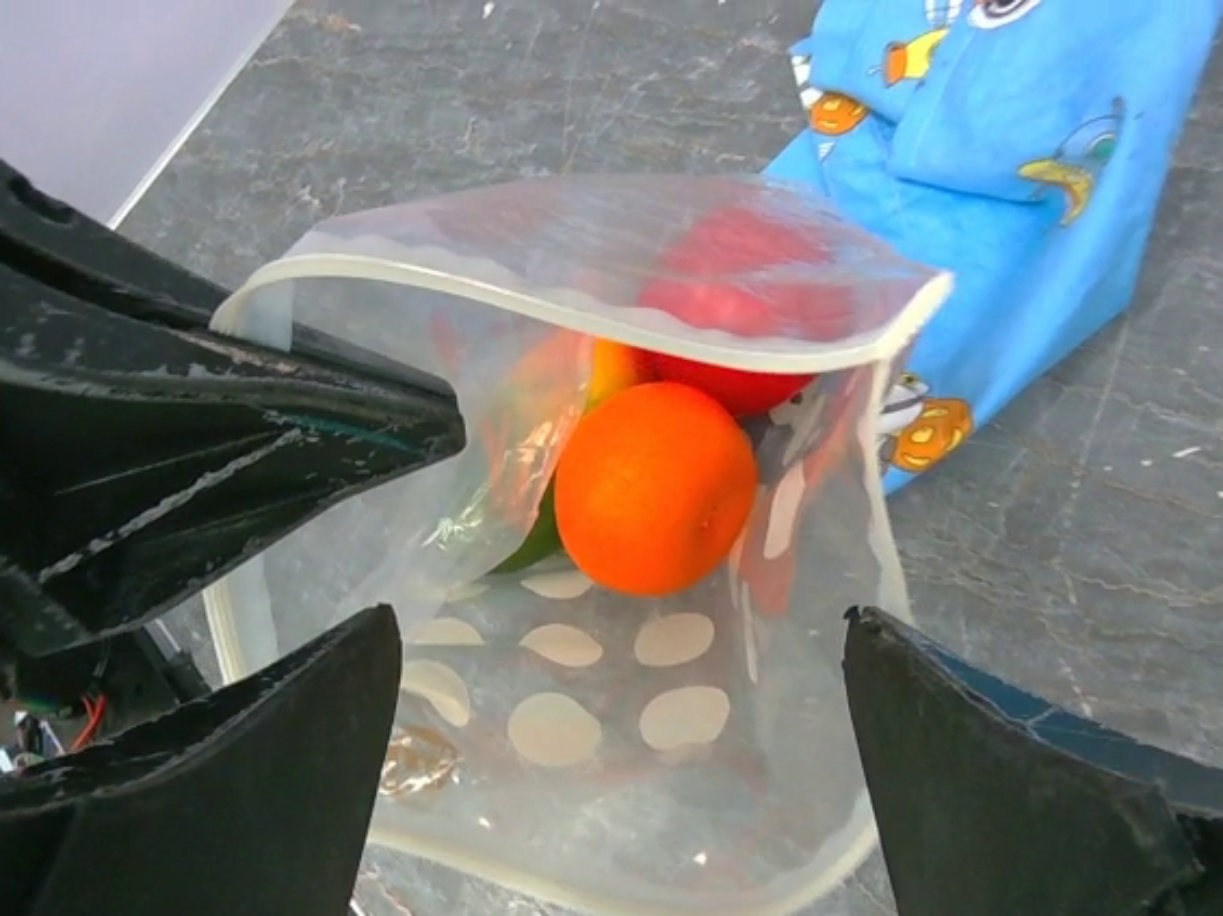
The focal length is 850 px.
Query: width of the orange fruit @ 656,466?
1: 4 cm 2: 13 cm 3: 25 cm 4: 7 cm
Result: 4
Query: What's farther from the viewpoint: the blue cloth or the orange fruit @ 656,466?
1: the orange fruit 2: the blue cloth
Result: 2
